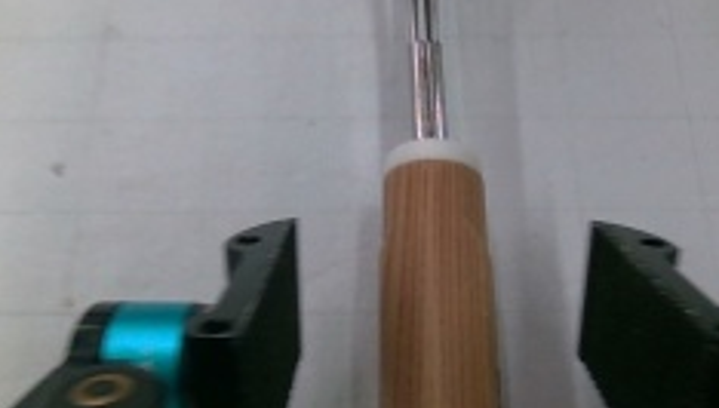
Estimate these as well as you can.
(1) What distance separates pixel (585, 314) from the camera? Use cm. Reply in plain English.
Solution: Pixel (585, 314) sits 9.2 centimeters from the camera.
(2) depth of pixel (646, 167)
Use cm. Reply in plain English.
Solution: By my estimate, pixel (646, 167) is 12.8 centimeters from the camera.
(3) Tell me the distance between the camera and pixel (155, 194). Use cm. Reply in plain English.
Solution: Pixel (155, 194) sits 12.8 centimeters from the camera.
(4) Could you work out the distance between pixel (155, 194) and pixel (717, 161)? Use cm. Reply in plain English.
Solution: In the real scene, pixel (155, 194) and pixel (717, 161) are separated by 10.9 centimeters, point to point.
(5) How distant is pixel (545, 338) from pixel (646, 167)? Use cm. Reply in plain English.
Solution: The estimated distance from pixel (545, 338) to pixel (646, 167) is 4.0 centimeters.
